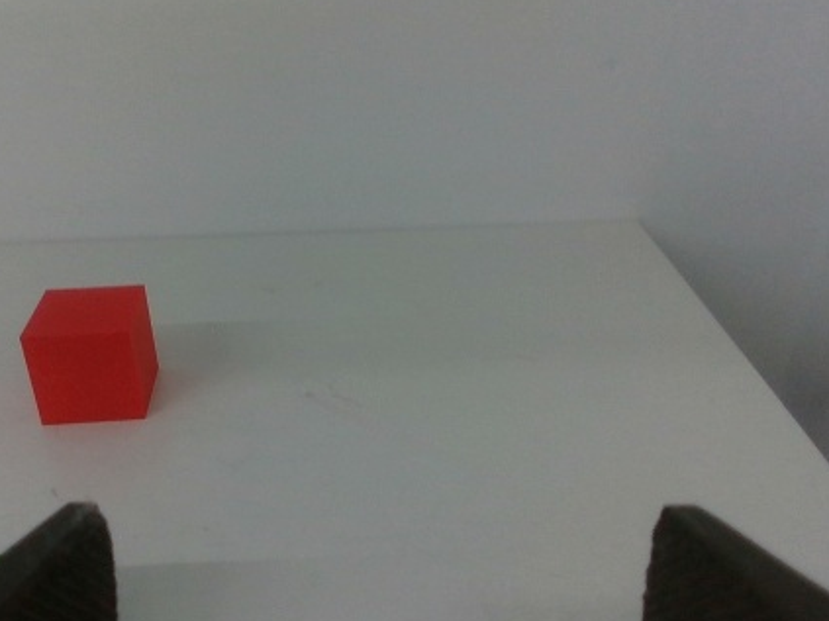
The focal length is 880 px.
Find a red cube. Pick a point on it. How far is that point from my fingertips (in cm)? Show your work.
Where the fingertips would meet: pixel (385, 563), depth: about 11.9 cm
Red cube: pixel (89, 347), depth: about 42.7 cm
Ahead = object depth - fingertip depth = 42.7 - 11.9 = 30.8 cm
Right of the fingertips: about -12.5 cm
Down from the fingertips: about -2.2 cm
Total distance = sqrt(ahead^2 + right^2 + down^2) = sqrt(30.8^2 + (-12.5)^2 + (-2.2)^2) = 33.3 cm
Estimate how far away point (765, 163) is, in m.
0.637
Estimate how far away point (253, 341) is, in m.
0.514
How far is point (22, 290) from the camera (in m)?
0.570
